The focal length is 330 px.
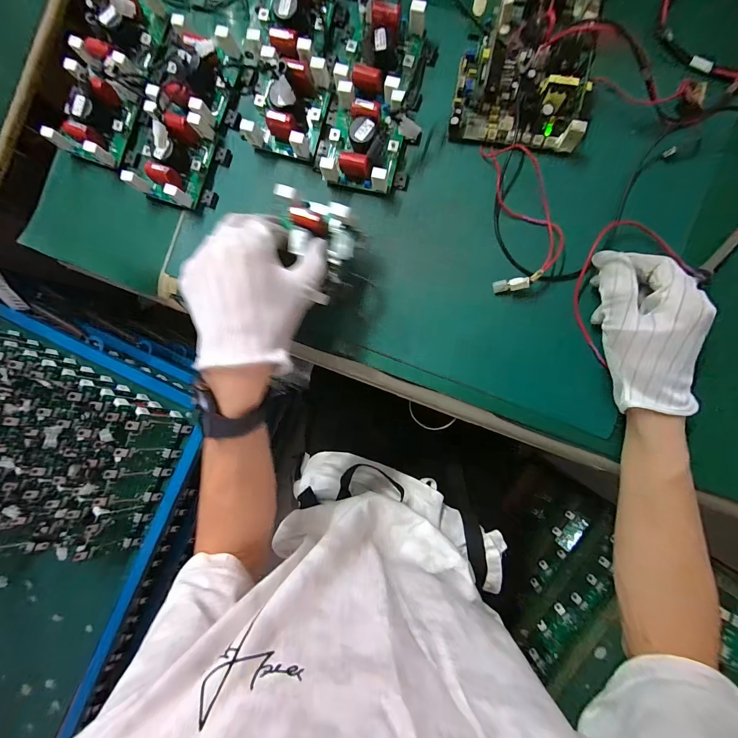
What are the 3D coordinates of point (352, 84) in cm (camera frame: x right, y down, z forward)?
(-1.6, -27.2, 31.5)

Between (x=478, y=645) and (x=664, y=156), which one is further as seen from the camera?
(x=664, y=156)

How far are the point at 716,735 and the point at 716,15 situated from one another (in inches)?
23.22

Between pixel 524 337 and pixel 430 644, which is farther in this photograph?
pixel 524 337

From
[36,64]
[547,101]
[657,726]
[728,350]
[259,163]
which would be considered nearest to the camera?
[657,726]

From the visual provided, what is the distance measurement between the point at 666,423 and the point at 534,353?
119 millimetres

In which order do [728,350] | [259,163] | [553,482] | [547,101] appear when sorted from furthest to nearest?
[553,482] > [728,350] > [259,163] > [547,101]

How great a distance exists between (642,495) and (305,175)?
1.475 feet

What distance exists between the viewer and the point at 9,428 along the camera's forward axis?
540 millimetres

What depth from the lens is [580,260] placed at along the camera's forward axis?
32.6cm

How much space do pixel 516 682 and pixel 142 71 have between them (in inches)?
26.36

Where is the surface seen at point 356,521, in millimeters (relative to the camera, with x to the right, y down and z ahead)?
(-13, 167, 360)

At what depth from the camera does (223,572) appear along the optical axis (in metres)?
0.297

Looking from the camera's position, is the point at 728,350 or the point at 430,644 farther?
the point at 728,350

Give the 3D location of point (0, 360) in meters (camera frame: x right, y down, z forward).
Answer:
(-0.606, -0.014, 0.542)

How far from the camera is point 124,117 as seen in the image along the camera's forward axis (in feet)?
1.180

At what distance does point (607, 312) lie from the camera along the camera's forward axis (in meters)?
0.273

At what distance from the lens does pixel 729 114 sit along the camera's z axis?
314 mm

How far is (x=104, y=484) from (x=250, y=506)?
1.223ft

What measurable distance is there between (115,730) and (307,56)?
52.7 centimetres

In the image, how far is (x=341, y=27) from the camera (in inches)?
13.70

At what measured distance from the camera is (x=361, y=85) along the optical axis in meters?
0.319

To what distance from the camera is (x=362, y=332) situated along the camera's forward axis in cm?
34.4
